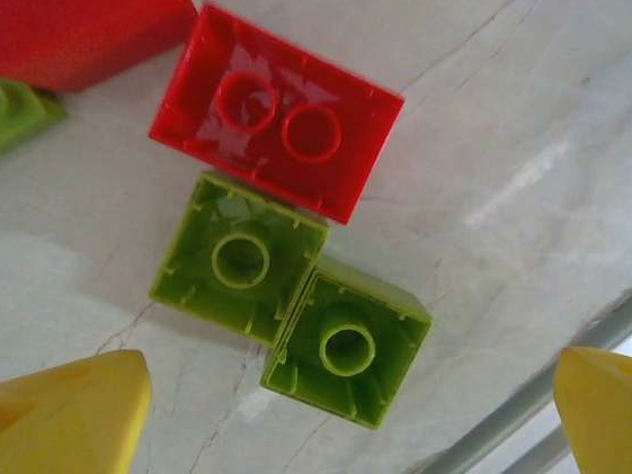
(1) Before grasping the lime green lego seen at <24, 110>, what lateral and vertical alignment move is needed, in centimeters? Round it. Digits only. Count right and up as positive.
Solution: (-8, +5)
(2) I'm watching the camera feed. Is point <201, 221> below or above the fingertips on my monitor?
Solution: above
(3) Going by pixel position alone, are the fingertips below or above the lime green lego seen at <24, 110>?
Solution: below
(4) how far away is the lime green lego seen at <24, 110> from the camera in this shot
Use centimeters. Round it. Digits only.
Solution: 10
